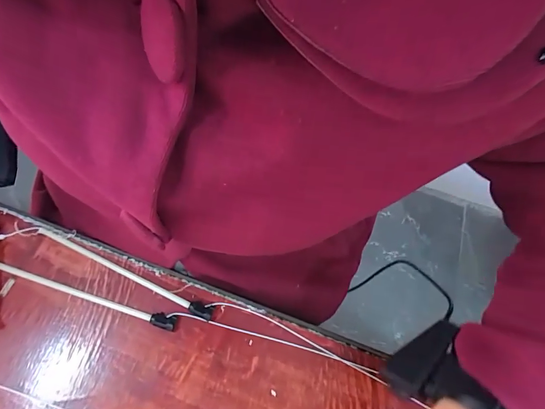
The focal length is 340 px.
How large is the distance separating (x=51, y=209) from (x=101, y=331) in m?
0.185

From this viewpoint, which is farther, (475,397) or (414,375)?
(414,375)

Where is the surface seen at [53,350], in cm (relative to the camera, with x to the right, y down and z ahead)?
(-20.1, 13.5, 29.0)

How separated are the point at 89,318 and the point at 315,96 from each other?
0.972 feet

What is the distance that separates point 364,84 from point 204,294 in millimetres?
266

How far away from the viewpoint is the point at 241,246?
22.4 cm

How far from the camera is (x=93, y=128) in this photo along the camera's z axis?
0.552 ft

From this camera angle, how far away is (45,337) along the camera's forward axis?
294 millimetres

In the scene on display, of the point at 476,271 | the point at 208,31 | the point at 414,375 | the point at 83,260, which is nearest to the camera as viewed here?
the point at 208,31

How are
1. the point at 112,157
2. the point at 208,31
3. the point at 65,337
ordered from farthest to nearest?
1. the point at 65,337
2. the point at 112,157
3. the point at 208,31

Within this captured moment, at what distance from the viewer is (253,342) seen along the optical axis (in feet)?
1.043

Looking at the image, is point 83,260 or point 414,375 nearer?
point 414,375

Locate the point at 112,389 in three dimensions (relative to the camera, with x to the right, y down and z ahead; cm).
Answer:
(-14.1, 16.2, 28.1)

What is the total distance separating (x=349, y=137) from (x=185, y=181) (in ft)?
0.288

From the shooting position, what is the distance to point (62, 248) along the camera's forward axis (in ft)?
1.072

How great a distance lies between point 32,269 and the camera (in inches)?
12.36

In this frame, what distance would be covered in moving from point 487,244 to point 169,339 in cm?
111.4

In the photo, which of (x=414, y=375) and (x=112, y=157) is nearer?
(x=112, y=157)

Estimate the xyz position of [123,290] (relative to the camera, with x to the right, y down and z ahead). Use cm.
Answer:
(-14.9, 8.6, 32.0)

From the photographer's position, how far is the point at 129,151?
16.9cm

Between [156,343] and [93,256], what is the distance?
0.363 ft

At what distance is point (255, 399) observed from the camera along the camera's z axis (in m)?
0.298

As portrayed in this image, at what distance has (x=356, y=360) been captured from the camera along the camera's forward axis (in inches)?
12.84
